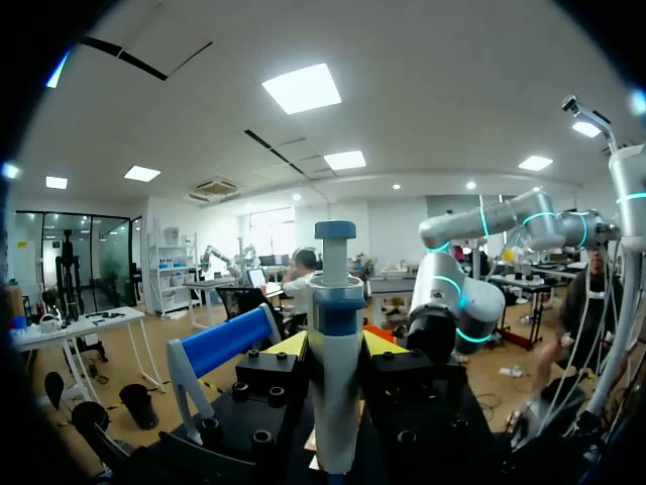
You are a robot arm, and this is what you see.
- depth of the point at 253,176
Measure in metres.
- It's 3.62 meters away.
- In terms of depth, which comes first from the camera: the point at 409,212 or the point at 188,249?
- The nearer one is the point at 188,249.
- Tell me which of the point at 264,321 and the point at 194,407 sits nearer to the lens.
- The point at 264,321, it seems.
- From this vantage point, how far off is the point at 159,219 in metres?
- 3.58 meters from the camera.
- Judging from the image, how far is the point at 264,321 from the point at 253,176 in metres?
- Around 3.75 meters.
